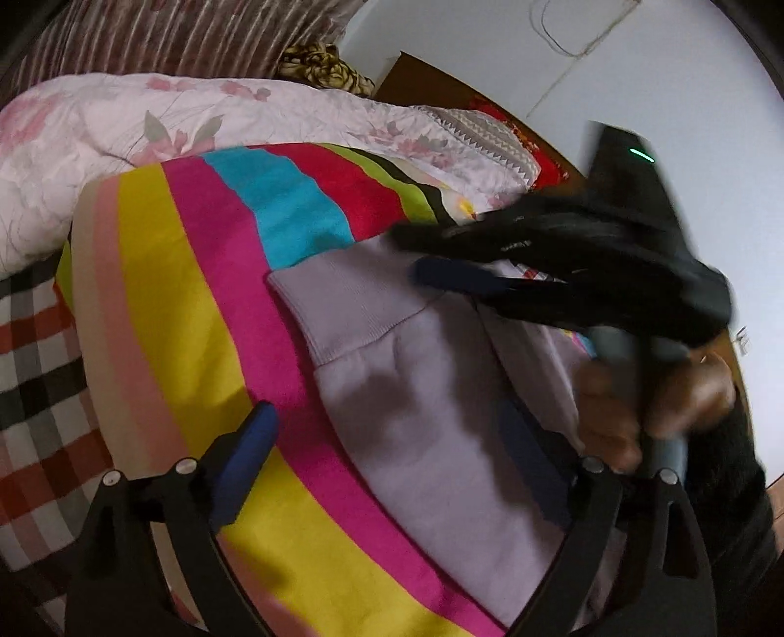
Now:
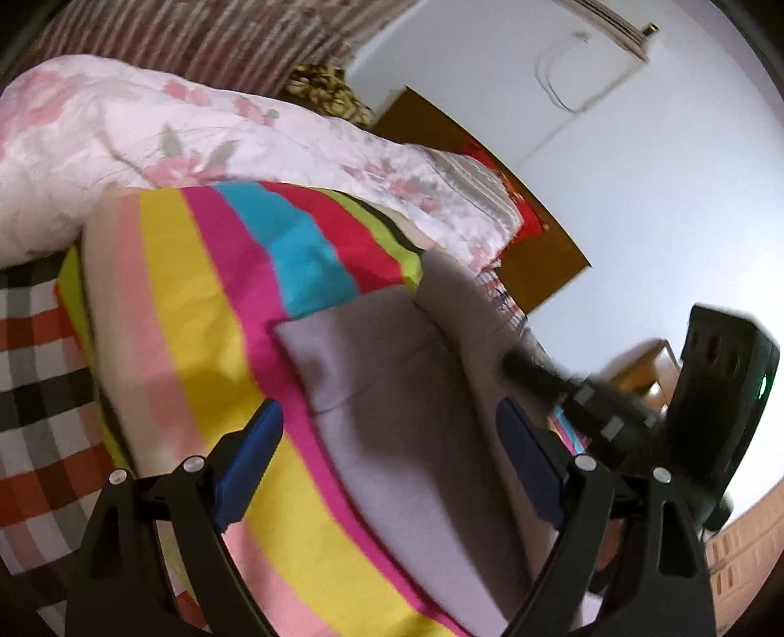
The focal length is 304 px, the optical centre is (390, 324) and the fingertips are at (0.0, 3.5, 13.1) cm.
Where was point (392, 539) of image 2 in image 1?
[411, 519]
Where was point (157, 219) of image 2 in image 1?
[137, 193]
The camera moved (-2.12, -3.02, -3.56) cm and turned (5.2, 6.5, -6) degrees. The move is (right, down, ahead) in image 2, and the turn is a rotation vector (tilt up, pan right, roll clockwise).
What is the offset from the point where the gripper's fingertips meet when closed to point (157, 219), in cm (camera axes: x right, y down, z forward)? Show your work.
Match in image 1: (137, 193)
Lens distortion: too large to triangulate
Estimated depth ~ 17.5 cm
Right of the camera ~ -18.3 cm
Down from the camera ~ -8.2 cm
From the fingertips = (right, down, depth) - fingertips = (-18.3, -8.2, 17.5) - (0.0, 3.5, 13.1) = (-18.3, -11.7, 4.4) cm
If I closed now, would that point be between the fingertips? no
